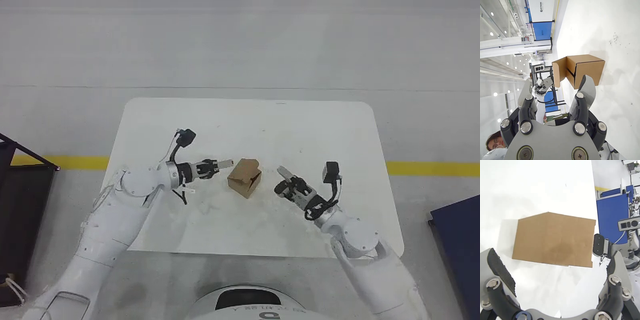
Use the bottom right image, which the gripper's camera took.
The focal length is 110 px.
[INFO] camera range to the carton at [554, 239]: 16 centimetres
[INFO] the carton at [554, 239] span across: 8 centimetres
